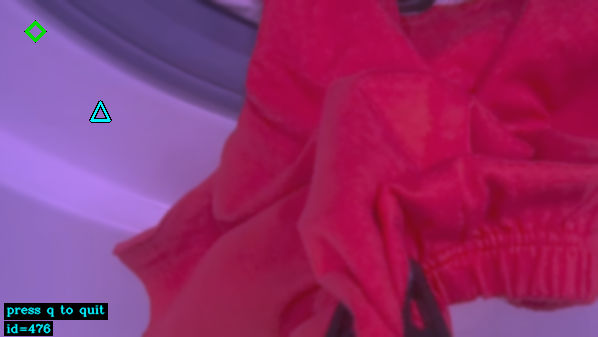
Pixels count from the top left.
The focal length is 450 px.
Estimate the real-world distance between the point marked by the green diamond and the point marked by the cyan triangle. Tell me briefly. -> Best guess: 3.4 centimeters.
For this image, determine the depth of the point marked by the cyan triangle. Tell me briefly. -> Its depth is about 20.1 centimeters.
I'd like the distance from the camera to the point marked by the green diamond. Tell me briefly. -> Depth: 18.3 centimeters.
